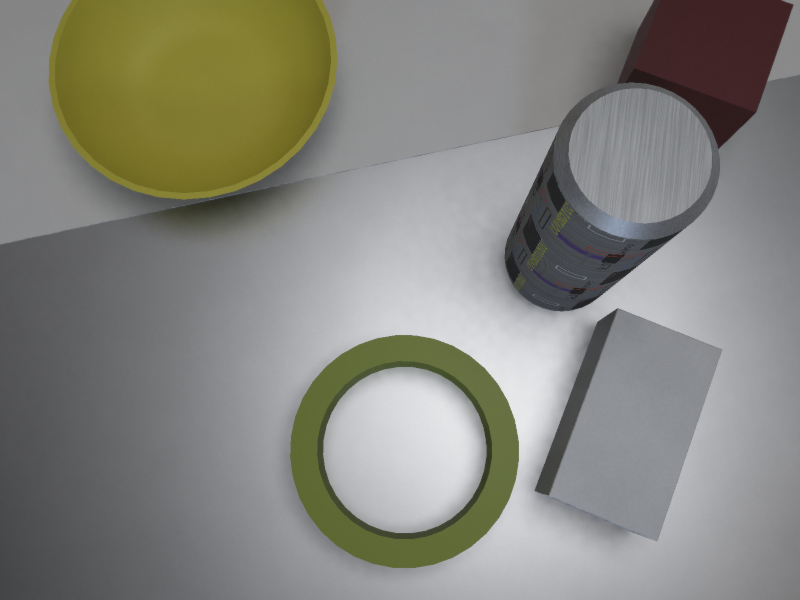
(1) Out of the bowl at pixel 191,89 and the block at pixel 710,55, which one is the farther away?
Solution: bowl
(2) what depth is the can at pixel 610,193 at
Report lengths in inches. Just the number.
Solution: 9.3
(3) If I'm looking through this camera, how far away is the point at 657,431? Report lengths in inches. Just the number.
Solution: 12.5
(4) Does the point at 562,467 sit beyond the 20 inches mark from the camera? Return a boolean.
Solution: false
(5) What depth would a depth sensor at the camera report for the point at 645,132? Report lengths in inches. Just the number.
Solution: 9.5
(6) Tell me the distance between the camera and the point at 228,123. Report lengths in inches. Just the number.
Solution: 15.0
(7) Can you measure the can at pixel 610,193 to the bowl at pixel 191,89? Report lengths in inches. Just the number.
Solution: 9.4
(8) What's the camera depth reading for the point at 687,251? Report lengths in inches. Just the number.
Solution: 14.6
